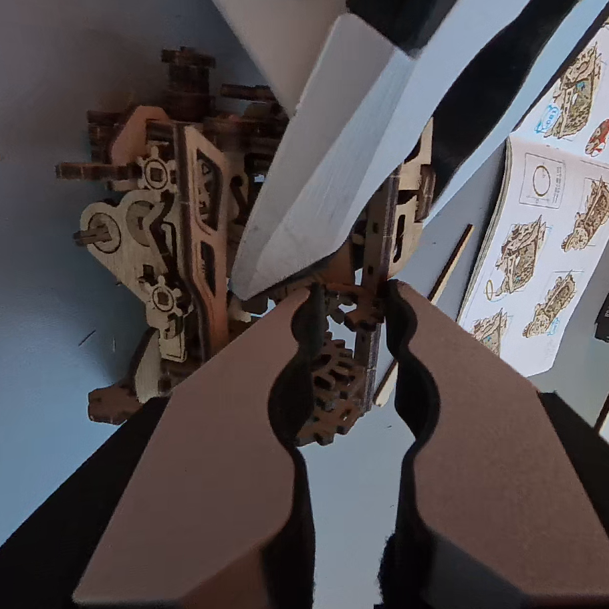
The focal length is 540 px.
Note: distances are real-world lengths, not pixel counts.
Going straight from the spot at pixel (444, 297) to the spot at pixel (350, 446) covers 3.7 inches.
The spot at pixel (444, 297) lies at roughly 11.1 inches from the camera.
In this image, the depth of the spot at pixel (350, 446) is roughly 10.9 inches.
